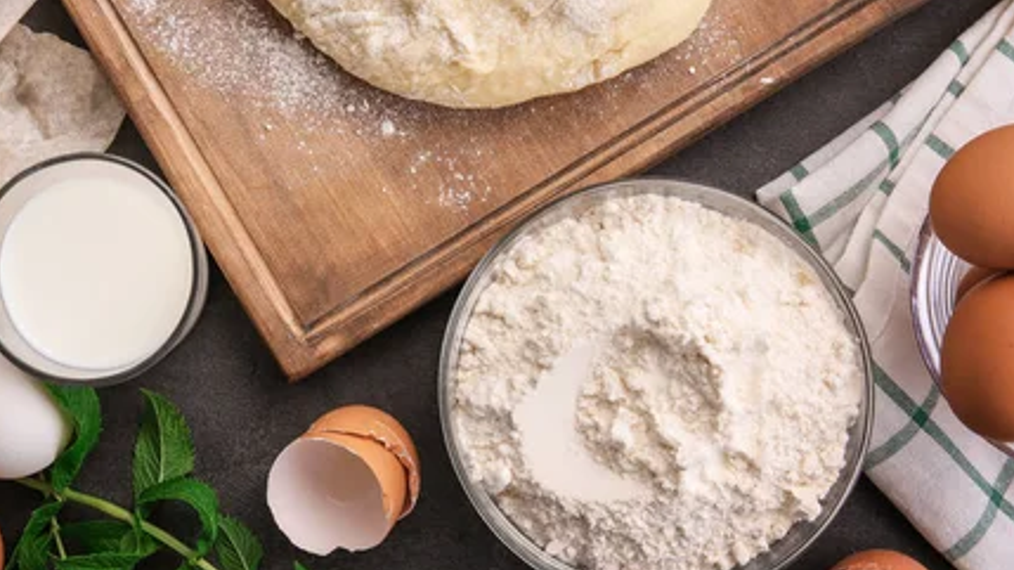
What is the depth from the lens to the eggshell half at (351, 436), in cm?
71.2
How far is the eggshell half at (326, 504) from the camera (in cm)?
71.4
